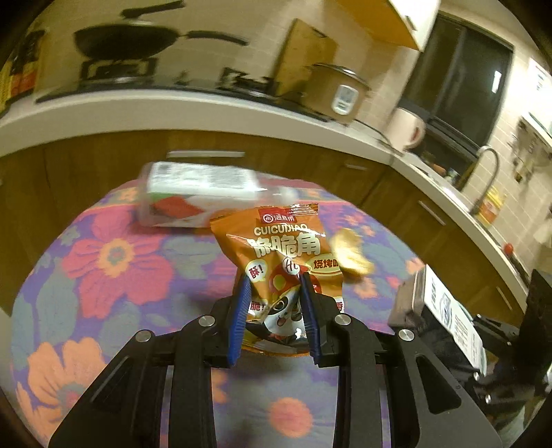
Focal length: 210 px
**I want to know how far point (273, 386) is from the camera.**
about 5.2 inches

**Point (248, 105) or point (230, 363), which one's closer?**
point (230, 363)

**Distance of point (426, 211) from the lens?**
about 26.9 inches

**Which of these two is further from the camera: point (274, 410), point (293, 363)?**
point (293, 363)

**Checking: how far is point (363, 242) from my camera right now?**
about 12.7 inches

